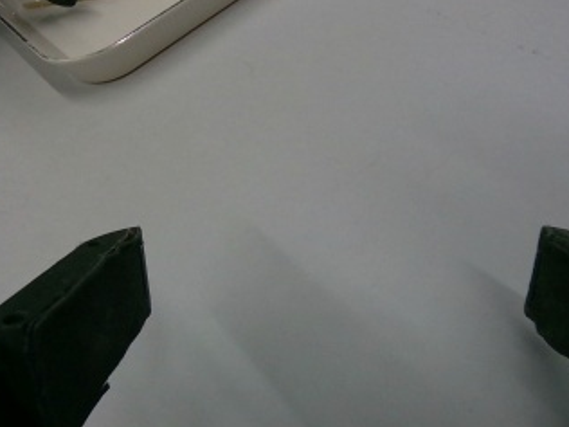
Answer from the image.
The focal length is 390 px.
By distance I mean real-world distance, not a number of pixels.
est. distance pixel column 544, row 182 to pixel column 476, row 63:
6.0 cm
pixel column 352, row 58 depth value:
16.9 cm
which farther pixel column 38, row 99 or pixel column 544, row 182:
pixel column 38, row 99
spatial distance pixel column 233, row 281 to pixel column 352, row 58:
11.0 cm
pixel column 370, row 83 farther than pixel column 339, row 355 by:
5.4 cm
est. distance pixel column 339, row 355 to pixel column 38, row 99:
19.2 cm
